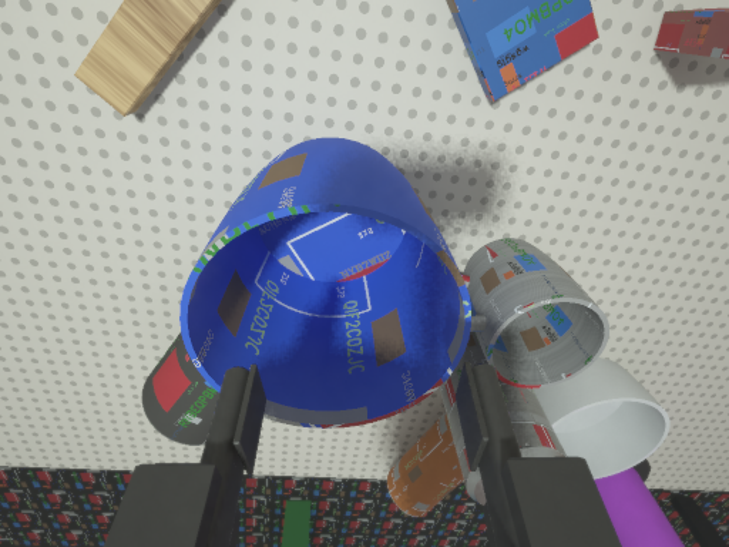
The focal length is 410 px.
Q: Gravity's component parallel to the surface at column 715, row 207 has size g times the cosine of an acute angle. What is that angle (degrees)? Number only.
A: 90
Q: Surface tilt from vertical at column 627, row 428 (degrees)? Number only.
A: 6
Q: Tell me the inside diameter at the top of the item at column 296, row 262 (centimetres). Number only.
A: 11.9
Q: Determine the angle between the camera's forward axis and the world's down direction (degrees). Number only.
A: 33
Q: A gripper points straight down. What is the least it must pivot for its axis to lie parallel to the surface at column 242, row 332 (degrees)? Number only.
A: 2
